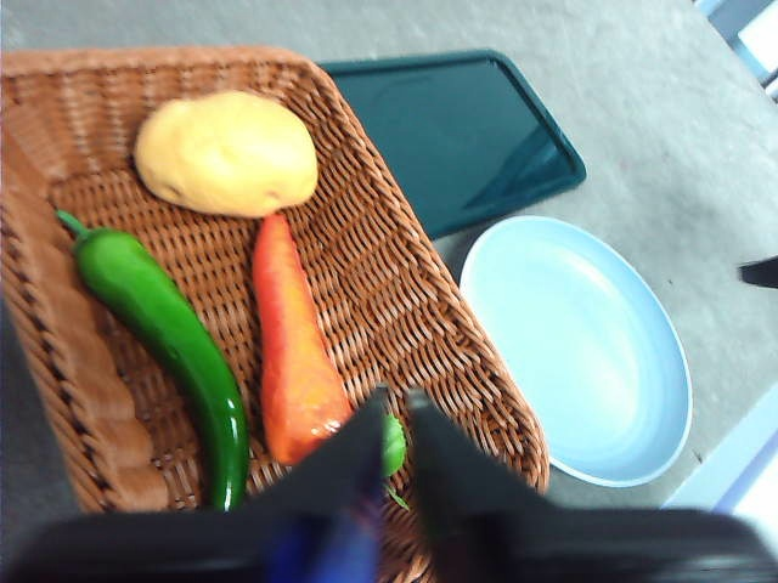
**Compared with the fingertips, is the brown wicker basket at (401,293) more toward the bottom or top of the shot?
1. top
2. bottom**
1

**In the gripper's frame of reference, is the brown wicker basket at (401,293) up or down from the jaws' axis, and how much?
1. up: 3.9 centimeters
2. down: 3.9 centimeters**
2

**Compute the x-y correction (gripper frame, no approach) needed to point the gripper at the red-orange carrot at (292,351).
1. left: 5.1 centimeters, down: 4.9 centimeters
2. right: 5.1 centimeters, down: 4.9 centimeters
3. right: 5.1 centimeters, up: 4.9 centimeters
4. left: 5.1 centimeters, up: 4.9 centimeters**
1

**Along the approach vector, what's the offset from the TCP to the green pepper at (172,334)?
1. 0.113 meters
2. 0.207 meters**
1

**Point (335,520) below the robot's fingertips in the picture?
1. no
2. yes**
2

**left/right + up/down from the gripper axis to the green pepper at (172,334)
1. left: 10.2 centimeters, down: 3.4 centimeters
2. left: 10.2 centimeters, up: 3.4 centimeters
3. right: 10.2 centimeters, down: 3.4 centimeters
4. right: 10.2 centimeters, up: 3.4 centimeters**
1

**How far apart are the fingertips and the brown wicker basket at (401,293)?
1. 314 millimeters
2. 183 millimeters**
2

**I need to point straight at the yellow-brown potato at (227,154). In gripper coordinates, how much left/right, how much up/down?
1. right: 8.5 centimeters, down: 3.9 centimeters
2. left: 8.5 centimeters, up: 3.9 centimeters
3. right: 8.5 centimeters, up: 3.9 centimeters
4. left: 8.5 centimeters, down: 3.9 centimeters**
2

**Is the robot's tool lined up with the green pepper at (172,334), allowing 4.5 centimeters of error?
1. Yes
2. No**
2

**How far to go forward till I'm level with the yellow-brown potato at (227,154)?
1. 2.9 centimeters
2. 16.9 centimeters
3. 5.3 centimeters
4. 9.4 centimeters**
2

